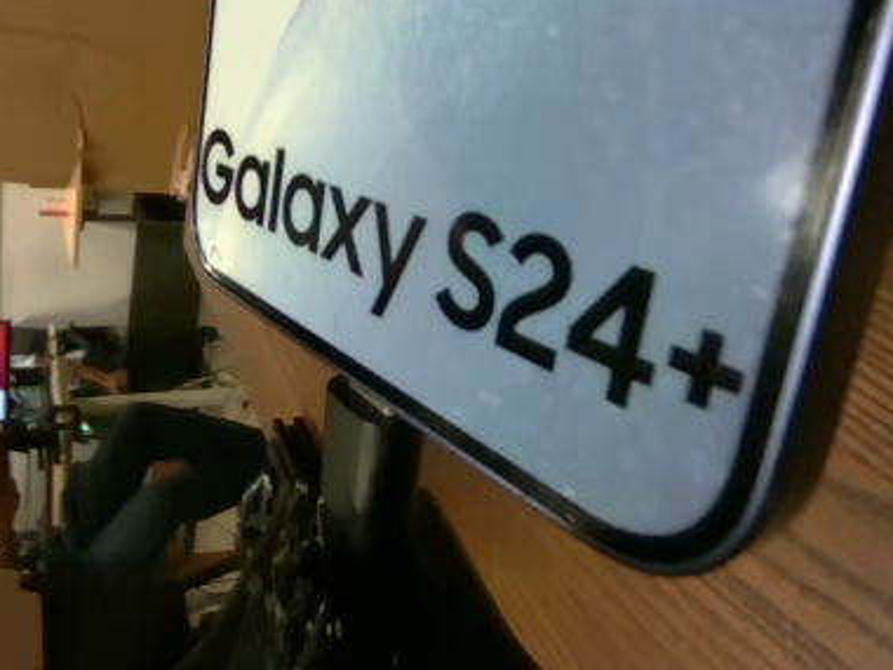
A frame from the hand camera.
the phone at [574, 38] L/R	Right
range to the phone at [574, 38]	54 millimetres
